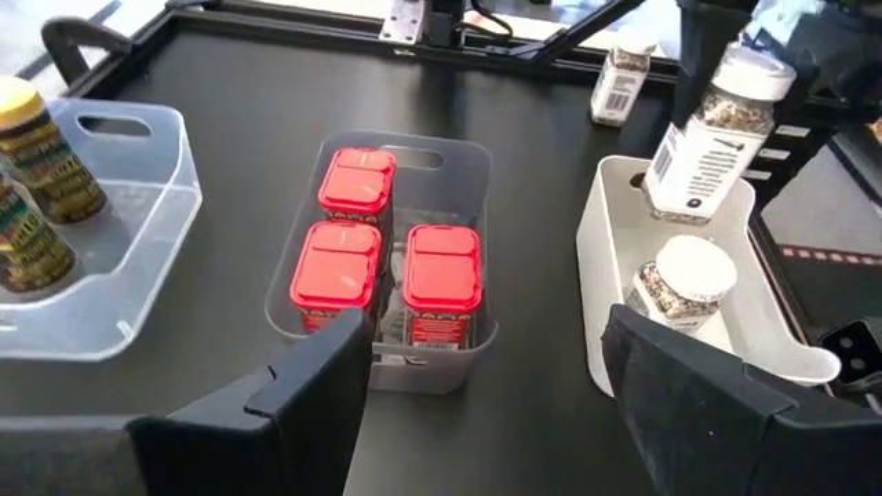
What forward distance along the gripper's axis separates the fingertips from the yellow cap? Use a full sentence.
Ignoring sideways offset, the yellow cap is ahead of the fingertips along the gripper's pointing direction by 226 millimeters.
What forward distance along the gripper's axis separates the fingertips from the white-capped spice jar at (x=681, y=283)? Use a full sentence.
Ignoring sideways offset, the white-capped spice jar at (x=681, y=283) is ahead of the fingertips along the gripper's pointing direction by 154 millimeters.
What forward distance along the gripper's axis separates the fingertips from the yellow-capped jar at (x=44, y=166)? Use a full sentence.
Ignoring sideways offset, the yellow-capped jar at (x=44, y=166) is ahead of the fingertips along the gripper's pointing direction by 236 millimeters.
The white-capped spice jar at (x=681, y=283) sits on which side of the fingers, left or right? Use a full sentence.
In this image, the white-capped spice jar at (x=681, y=283) sits on the gripper's right.
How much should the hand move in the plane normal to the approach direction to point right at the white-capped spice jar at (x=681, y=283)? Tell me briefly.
Move the gripper 134 millimeters right and 55 millimeters down.
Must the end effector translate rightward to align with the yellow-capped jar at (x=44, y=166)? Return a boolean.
False
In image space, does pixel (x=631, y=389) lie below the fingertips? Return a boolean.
True.
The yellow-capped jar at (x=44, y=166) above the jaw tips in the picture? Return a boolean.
True.
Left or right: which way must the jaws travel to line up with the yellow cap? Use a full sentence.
In the photo, the yellow cap is found to the left of the gripper.
